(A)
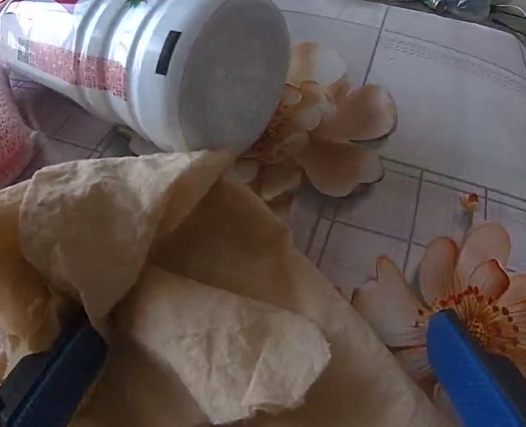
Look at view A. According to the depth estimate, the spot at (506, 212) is 13.8cm from the camera.
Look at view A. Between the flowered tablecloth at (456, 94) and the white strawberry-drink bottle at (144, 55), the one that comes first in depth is the white strawberry-drink bottle.
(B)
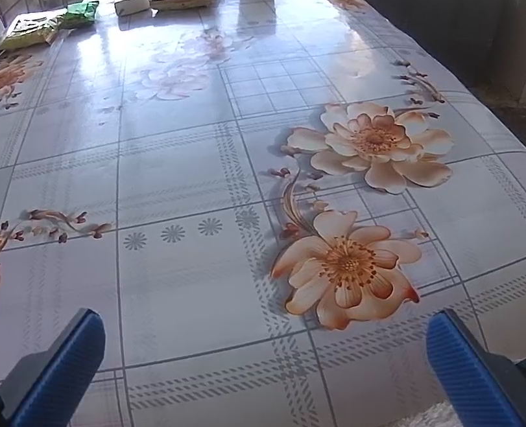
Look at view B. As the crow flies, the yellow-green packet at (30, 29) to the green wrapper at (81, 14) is 8.3cm.
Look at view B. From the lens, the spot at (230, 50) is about 41.9cm away.
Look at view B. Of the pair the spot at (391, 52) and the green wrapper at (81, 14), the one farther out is the green wrapper at (81, 14).
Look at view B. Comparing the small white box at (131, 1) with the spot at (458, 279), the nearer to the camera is the spot at (458, 279).
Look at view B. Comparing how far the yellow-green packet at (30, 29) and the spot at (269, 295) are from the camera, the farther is the yellow-green packet at (30, 29).
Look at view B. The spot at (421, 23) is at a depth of 103.7cm.
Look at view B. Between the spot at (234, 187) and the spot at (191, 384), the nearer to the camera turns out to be the spot at (191, 384).
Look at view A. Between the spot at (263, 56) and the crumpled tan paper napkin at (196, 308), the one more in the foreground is the crumpled tan paper napkin at (196, 308).
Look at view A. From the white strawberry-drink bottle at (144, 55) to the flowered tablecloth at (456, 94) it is 14.9cm.
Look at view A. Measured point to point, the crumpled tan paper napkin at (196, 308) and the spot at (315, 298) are 3.5cm apart.
